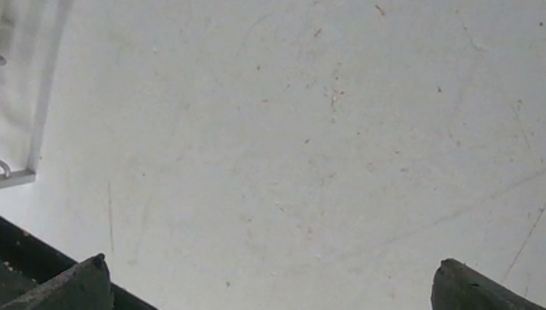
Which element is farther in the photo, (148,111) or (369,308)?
(148,111)

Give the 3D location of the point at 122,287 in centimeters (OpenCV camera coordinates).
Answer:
(-11.1, 9.8, 40.9)

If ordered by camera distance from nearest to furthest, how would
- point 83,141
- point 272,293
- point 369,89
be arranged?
point 369,89
point 272,293
point 83,141

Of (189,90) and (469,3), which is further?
(189,90)

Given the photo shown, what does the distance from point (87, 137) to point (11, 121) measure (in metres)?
0.071

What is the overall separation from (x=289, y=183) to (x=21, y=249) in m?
0.249

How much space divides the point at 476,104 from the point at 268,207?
13.8 centimetres

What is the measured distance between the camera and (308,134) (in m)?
0.340

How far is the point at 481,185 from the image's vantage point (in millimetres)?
307

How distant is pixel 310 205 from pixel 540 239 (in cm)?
13.1

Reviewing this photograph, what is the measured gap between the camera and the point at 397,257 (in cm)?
32.9

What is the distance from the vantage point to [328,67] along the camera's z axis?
0.330 meters

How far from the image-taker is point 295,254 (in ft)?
1.161

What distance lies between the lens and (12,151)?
430 millimetres

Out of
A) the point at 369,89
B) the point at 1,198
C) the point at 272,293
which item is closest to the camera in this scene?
the point at 369,89

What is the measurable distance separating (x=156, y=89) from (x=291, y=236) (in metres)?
0.131

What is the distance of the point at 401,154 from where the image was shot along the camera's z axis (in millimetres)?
321

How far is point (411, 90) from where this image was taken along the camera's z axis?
314 millimetres

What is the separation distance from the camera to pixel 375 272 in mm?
336

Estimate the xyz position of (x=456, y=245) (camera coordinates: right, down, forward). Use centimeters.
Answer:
(10.5, 5.2, 31.5)

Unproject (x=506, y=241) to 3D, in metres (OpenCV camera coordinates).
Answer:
(0.129, 0.048, 0.305)

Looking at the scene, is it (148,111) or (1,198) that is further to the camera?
(1,198)

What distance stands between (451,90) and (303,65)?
0.086m
